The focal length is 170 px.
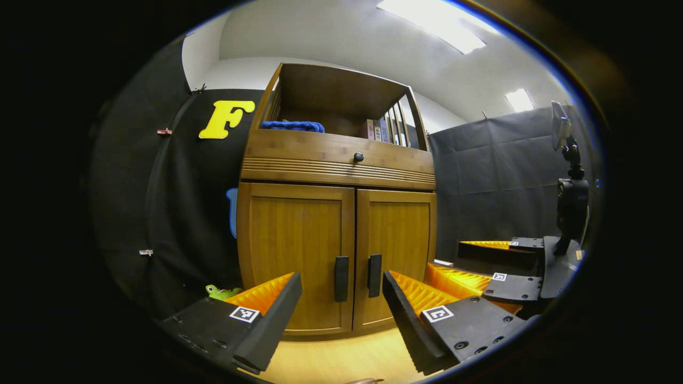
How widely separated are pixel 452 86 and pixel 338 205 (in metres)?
2.428

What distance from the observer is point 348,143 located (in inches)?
17.17

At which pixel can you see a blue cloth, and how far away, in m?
(291, 126), 0.443 m

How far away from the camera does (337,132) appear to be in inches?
33.36

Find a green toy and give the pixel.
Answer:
(221, 293)

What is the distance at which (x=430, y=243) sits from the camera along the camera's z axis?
1.510ft

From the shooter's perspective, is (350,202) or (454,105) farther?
(454,105)

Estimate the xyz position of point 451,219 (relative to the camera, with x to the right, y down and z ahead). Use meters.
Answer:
(0.827, 0.215, 1.060)

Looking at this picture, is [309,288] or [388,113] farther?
[388,113]

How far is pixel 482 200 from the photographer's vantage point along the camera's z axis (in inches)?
34.71

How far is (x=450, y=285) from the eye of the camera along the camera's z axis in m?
0.091

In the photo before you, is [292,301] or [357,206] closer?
[292,301]

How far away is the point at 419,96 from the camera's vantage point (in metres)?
1.744

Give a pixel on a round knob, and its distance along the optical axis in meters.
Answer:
[359, 157], 0.417 meters

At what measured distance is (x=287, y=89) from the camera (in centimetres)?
65.9

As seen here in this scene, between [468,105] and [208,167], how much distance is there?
310.1 centimetres

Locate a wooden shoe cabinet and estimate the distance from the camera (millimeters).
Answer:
(336,166), 415 millimeters

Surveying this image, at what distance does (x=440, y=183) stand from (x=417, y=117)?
2.677 ft

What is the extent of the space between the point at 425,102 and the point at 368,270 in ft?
7.754

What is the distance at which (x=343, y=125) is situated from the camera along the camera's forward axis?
2.818ft

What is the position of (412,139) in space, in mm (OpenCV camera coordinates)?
(522, -447, 1100)
